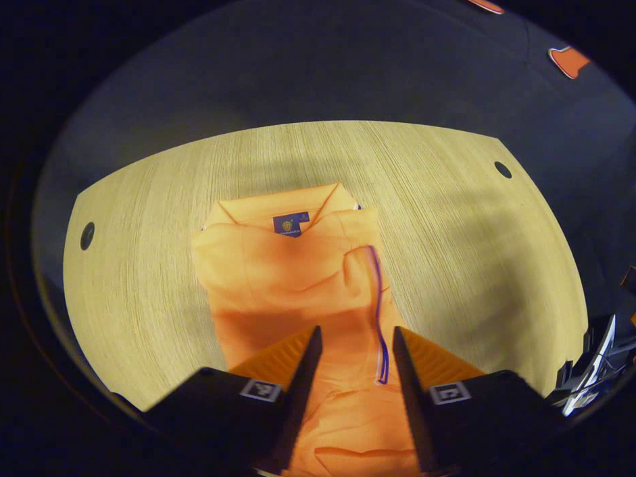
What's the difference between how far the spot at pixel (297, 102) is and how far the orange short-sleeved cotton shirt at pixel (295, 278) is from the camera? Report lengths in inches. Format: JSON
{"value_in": 2.7}
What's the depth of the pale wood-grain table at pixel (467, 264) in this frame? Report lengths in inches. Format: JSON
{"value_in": 9.1}
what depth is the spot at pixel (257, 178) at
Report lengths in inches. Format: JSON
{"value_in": 11.0}
